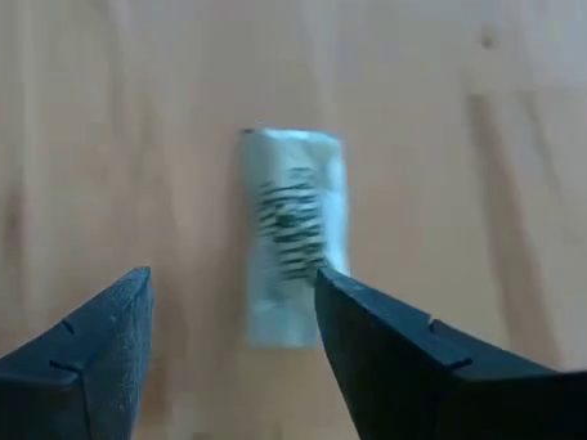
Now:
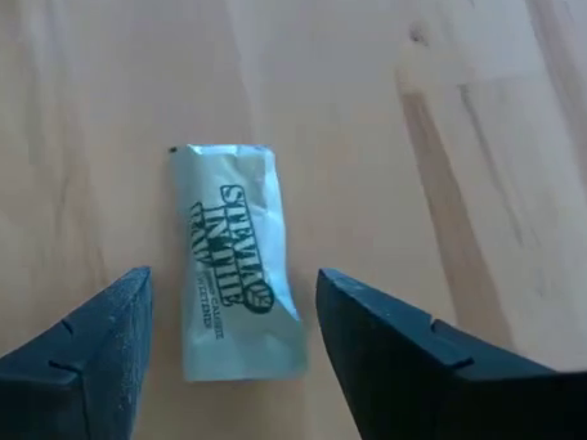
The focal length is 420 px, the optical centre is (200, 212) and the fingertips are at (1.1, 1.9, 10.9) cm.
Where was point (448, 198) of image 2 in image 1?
[502, 196]
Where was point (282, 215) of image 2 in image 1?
[347, 199]
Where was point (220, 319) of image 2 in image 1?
[282, 291]
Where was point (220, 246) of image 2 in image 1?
[287, 223]
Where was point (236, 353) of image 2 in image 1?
[293, 323]
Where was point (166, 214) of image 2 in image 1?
[236, 189]
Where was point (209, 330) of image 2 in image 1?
[271, 299]
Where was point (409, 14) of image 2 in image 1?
[480, 18]
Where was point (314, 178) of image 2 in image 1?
[378, 167]
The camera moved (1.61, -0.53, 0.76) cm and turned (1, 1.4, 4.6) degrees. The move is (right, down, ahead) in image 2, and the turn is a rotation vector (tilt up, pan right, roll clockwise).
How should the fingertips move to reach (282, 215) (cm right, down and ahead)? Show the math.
Match in image 1: (347, 199)
Lens distortion: small
Without the rotation = (347, 199) rotated by (-1, -1.4, -4.6) degrees = (334, 195)
Shift in x = 334 - 282 = 52 px
Pixels from centre = 334 - 200 = 134 px
Depth = (focal length · move right - pixels from centre · move ahead) / shift = (420 · 1.61 - 134 · 0.76) / 52 = (676.2 - 101.84) / 52 = 574.36 / 52 = 11.0 cm
Right of the camera = (x - centre x) · depth / focal length = (282 - 200) · 11.0 / 420 = 2.1 cm
Down from the camera = (y - centre y) · depth / focal length = (215 - 212) · 11.0 / 420 = 0.1 cm
From the fingertips = (right, down, depth) - fingertips = (2.1, 0.1, 11.0) - (1.1, 1.9, 10.9) = (1.0, -1.8, 0.1) cm
Is that point where the fingertips would close? maybe
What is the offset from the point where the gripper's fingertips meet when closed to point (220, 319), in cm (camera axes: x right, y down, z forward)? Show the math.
Match in image 1: (282, 291)
Lens distortion: small
Without the rotation = (282, 291) rotated by (-1, -1.4, -4.6) degrees = (278, 292)
Shift in x = 278 - 220 = 58 px
Pixels from centre = 278 - 200 = 78 px
Depth = (focal length · move right - pixels from centre · move ahead) / shift = (420 · 1.61 - 78 · 0.76) / 58 = (676.2 - 59.28) / 58 = 616.92 / 58 = 10.6 cm
Right of the camera = (x - centre x) · depth / focal length = (220 - 200) · 10.6 / 420 = 0.5 cm
Down from the camera = (y - centre y) · depth / focal length = (319 - 212) · 10.6 / 420 = 2.7 cm
From the fingertips = (right, down, depth) - fingertips = (0.5, 2.7, 10.6) - (1.1, 1.9, 10.9) = (-0.6, 0.8, -0.3) cm
Is that point where the fingertips would close? yes
